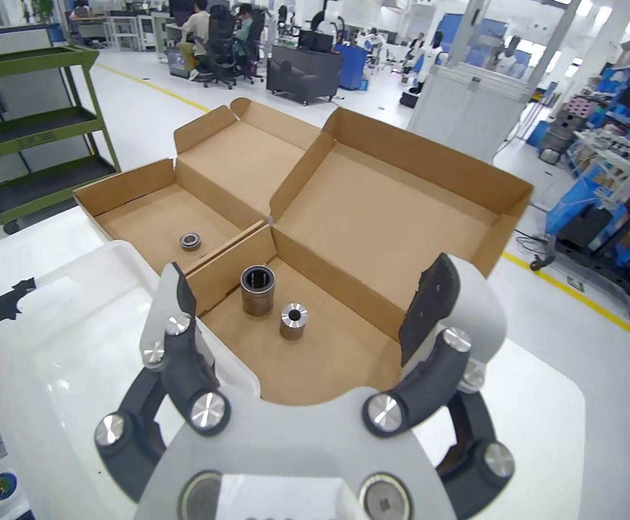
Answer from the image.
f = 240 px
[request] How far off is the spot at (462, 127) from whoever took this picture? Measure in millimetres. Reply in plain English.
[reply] The range from the camera to the spot at (462, 127) is 2202mm.
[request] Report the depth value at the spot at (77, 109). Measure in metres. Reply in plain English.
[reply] The depth of the spot at (77, 109) is 1.185m.
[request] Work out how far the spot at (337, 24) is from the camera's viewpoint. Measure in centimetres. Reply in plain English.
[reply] From where the picture was taken, the spot at (337, 24) is about 293.0cm away.
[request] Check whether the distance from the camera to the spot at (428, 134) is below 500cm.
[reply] Yes
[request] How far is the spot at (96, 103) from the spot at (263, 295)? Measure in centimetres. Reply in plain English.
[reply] The direct distance between the spot at (96, 103) and the spot at (263, 295) works out to 149.4cm.
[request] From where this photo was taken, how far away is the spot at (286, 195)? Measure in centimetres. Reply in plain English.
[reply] The spot at (286, 195) has a depth from the camera of 41.2cm.
